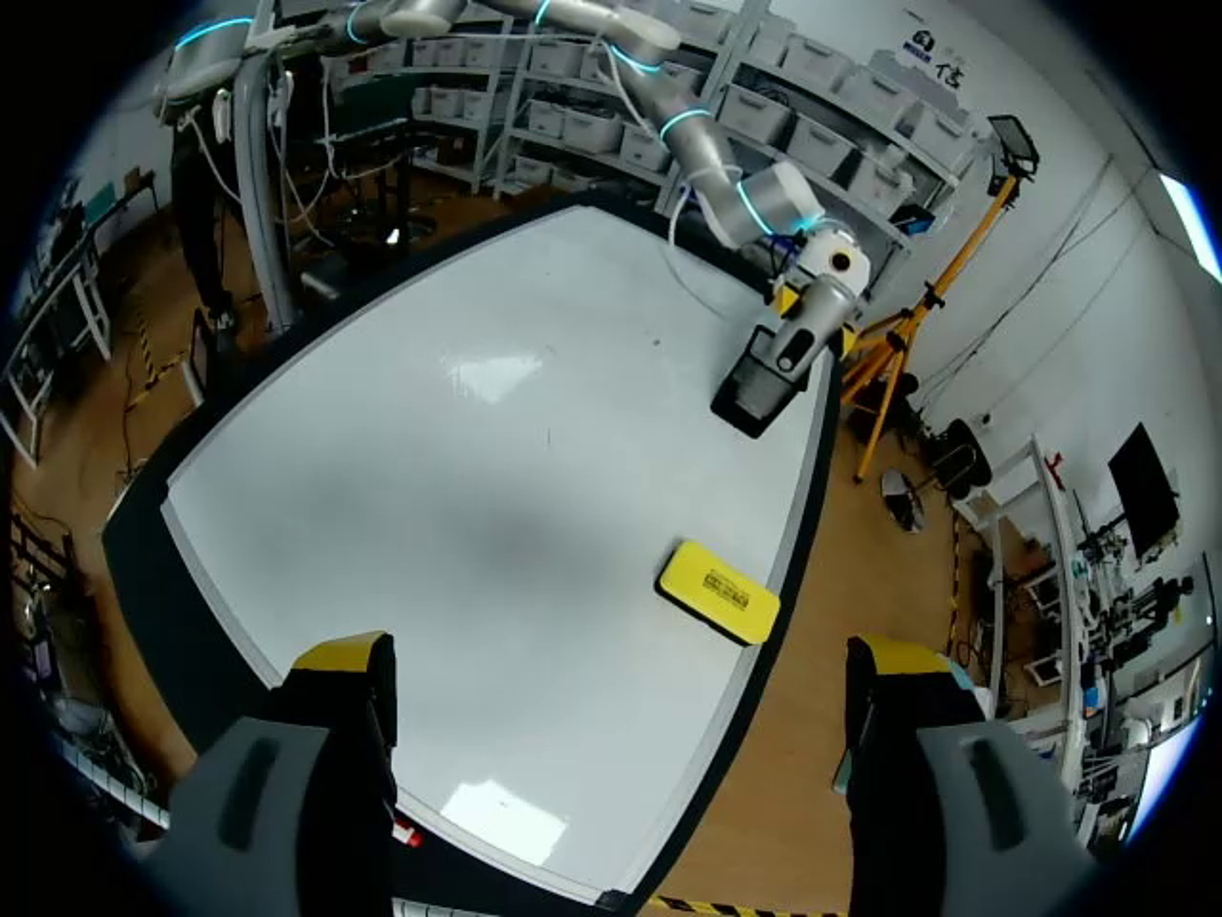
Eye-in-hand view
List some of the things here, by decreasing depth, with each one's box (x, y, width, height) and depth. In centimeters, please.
1. white storage bin: [512, 155, 40, 30], 199.8 cm
2. white storage bin: [561, 109, 63, 44], 161.9 cm
3. white storage bin: [621, 124, 49, 48], 161.6 cm
4. yellow tripod: [842, 174, 176, 309], 158.7 cm
5. white storage bin: [848, 159, 67, 59], 118.5 cm
6. white workbench: [162, 206, 669, 696], 35.4 cm
7. yellow whiteboard eraser: [655, 541, 124, 103], 32.2 cm

